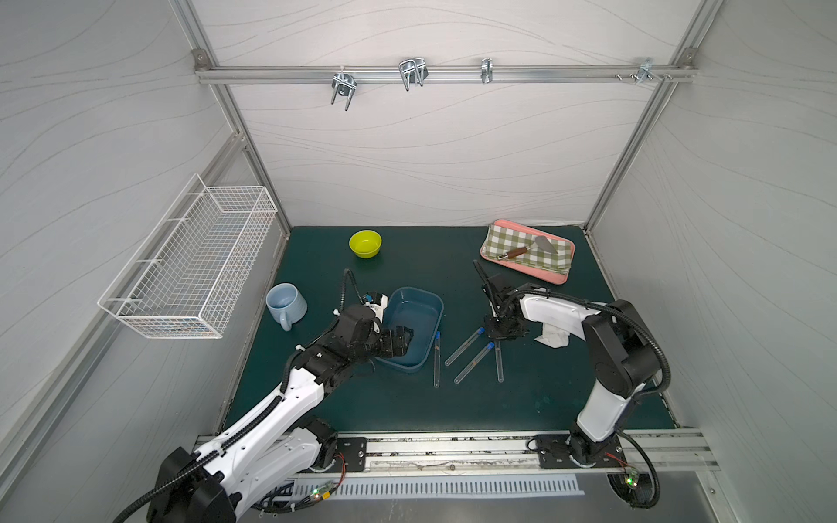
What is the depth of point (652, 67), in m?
0.78
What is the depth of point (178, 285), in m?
0.68
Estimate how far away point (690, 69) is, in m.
0.79
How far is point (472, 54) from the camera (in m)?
0.81
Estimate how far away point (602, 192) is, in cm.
114.6
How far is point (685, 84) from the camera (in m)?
0.82
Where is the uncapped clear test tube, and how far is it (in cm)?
(436, 347), 91.7 cm
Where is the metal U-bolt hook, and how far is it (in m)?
(344, 83), 0.818 m
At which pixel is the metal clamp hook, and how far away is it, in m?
(412, 71), 0.784 m
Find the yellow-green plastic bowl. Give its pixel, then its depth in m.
(364, 243), 1.146 m
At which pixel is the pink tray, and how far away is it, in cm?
(561, 279), 107.3 cm
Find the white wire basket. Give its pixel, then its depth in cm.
(186, 274), 70.0 cm
